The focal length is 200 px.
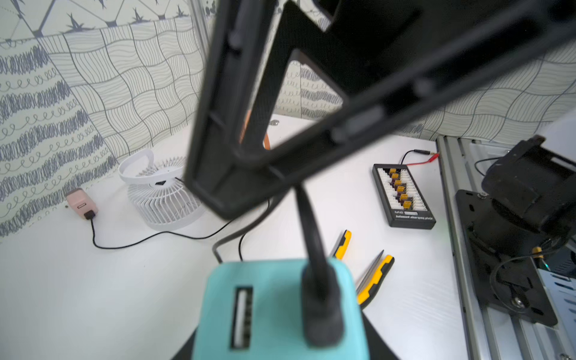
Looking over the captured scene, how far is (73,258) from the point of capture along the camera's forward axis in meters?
0.333

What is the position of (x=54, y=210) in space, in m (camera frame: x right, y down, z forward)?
(-0.471, 0.067, 0.414)

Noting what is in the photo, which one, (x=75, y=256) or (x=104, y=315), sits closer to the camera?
(x=104, y=315)

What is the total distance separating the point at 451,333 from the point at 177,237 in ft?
1.326

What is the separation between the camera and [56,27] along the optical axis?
15.06 inches

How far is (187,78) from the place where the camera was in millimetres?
662

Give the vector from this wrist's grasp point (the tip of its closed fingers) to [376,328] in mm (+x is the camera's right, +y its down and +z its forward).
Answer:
(111, 121, 146)

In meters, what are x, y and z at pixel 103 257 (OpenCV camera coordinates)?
(-0.296, 0.126, 0.331)

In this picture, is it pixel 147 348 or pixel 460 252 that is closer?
pixel 147 348

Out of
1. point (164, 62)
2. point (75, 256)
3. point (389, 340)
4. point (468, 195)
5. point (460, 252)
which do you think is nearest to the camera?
point (389, 340)

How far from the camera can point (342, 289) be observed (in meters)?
0.063

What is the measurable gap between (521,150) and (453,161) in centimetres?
27.1

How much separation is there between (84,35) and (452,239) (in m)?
0.786

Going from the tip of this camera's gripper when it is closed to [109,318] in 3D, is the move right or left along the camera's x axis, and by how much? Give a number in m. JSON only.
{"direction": "left", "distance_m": 0.229}

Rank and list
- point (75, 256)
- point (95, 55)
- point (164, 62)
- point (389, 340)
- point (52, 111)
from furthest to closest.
point (164, 62)
point (95, 55)
point (52, 111)
point (75, 256)
point (389, 340)

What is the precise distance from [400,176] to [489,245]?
0.159 m

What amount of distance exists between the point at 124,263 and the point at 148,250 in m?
0.035

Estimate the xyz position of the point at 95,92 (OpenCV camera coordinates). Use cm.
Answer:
(-42.5, -17.5, 45.5)

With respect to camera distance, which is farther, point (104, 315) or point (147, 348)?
point (104, 315)

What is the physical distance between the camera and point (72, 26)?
40.2 cm

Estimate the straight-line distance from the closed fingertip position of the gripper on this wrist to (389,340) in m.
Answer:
0.223

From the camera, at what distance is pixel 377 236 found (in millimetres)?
331

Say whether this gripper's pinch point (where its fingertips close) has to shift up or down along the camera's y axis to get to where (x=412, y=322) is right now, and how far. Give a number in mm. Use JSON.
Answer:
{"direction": "down", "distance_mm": 116}

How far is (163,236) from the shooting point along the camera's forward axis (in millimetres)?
355

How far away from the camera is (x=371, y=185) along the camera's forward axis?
0.418 meters

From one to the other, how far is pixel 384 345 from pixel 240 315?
0.044m

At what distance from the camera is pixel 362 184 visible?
0.421m
